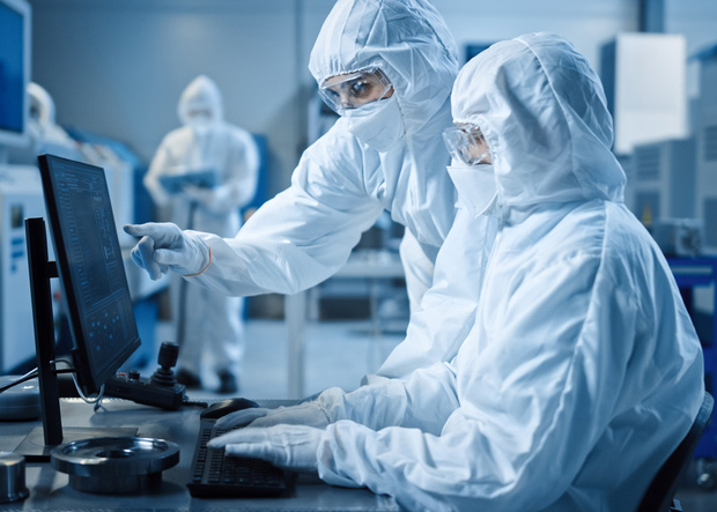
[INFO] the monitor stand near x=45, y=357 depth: 183.7 cm
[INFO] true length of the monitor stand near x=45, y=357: 39.2 cm
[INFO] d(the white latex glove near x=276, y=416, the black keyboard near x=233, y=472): 19.5 cm
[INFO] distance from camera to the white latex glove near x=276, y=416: 187.9 cm
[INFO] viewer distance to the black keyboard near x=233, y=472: 170.0 cm
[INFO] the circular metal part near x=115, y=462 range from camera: 165.4 cm
